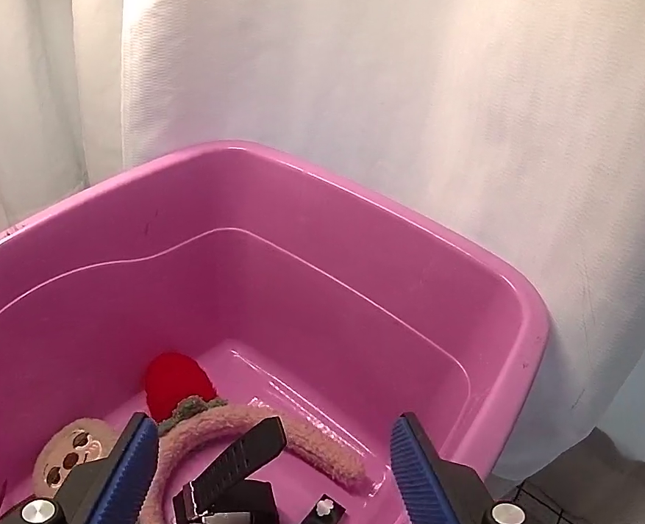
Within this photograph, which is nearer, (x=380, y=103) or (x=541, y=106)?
(x=541, y=106)

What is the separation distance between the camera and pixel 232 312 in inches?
14.15

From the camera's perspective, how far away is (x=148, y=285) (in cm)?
29.7

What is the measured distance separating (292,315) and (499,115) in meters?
0.199

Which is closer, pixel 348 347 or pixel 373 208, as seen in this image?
pixel 373 208

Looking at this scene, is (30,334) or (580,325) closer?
(580,325)

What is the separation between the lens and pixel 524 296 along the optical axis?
0.667 feet

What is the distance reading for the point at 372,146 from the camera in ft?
0.959

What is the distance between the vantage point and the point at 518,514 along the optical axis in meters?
0.073

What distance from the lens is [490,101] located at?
0.210 m

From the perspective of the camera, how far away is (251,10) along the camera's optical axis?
244 mm

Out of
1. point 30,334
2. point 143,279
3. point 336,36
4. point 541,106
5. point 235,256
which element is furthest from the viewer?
point 235,256

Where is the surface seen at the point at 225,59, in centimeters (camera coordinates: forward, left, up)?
(25.9, 5.7, 12.9)

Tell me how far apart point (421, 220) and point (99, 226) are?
0.611 feet

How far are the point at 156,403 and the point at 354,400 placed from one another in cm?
14.8

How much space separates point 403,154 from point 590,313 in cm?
15.4

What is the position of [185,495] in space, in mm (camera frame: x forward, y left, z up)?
(223, 76, -132)

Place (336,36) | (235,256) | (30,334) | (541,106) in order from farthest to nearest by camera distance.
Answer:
(235,256), (336,36), (30,334), (541,106)

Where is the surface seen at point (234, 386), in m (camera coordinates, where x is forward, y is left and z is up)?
(0.352, 0.071, -0.101)

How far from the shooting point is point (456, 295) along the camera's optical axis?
236 mm

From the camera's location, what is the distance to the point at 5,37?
0.302 meters

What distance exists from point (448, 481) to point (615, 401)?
243 millimetres

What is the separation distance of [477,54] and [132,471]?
0.763ft
